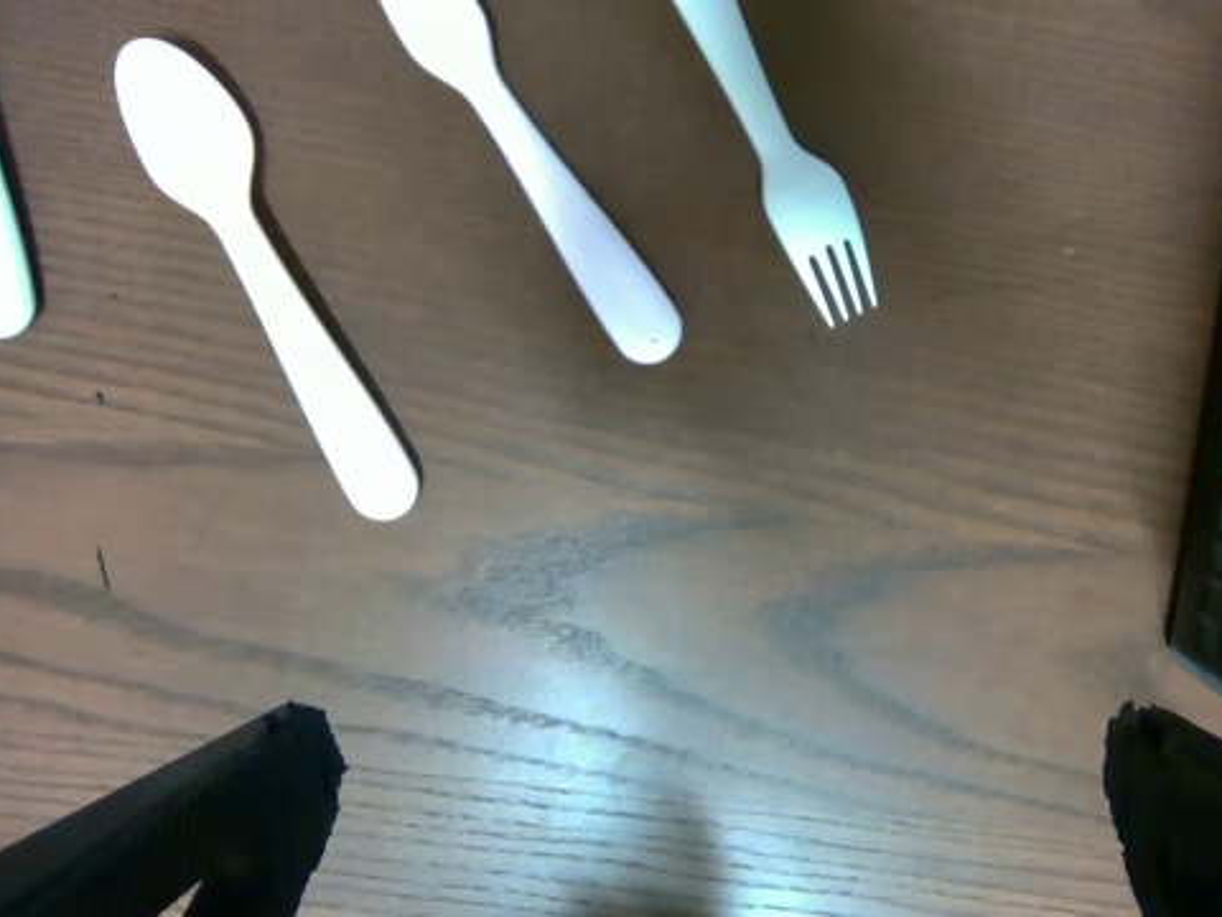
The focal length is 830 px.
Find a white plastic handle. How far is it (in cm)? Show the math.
Position in the image: (365, 454)
Endpoints: (234, 210), (398, 515)
Size in the image = sqrt((398 - 234)**2 + (515 - 210)**2) = 346 px
Real size ~ 10.8 cm
Depth = focal length * real size / size in the image = 830 * 10.8 / 346 = 25.9 cm
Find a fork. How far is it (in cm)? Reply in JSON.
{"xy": [805, 202], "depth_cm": 26.0}
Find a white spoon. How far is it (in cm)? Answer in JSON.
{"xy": [179, 110], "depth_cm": 25.5}
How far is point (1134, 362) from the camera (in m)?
0.275
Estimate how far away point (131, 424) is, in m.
0.260
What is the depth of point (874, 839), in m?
0.276
